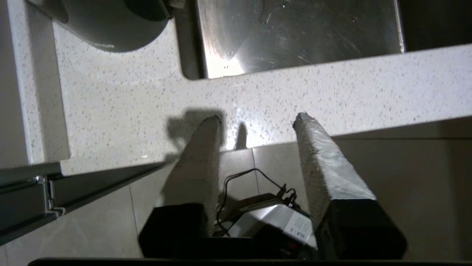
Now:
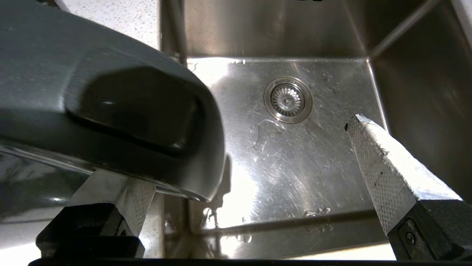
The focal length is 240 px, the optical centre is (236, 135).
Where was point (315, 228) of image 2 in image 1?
hidden
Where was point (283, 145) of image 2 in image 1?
[286, 13]
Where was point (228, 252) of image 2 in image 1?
[240, 110]
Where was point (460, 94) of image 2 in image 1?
out of view
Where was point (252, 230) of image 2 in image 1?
hidden
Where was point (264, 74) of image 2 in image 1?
out of view
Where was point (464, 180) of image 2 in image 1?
[459, 20]
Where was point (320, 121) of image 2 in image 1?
out of view
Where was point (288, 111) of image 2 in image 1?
out of view
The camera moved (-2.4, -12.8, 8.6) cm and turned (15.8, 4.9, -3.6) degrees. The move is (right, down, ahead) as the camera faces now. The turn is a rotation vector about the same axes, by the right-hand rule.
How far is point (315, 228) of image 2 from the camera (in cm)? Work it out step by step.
Same point in image 1: hidden, so can't triangulate
Estimated depth ≈ 46.9 cm
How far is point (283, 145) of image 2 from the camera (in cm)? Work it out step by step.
Same point in image 1: (286, 13)
Lens distortion: small
Without the rotation = (286, 13) rotated by (-15.8, -4.9, 3.6) degrees = (266, 91)
Shift in y = 91 - 145 = -54 px
Pixels from centre = 91 - 135 = -44 px
Depth = (focal length * move down - pixels from centre * move ahead) / shift = (240 * (-12.8) - (-44) * 8.6) / (-54) = (-3072 - (-378.4)) / (-54) = -2693.6 / (-54) = 49.9 cm
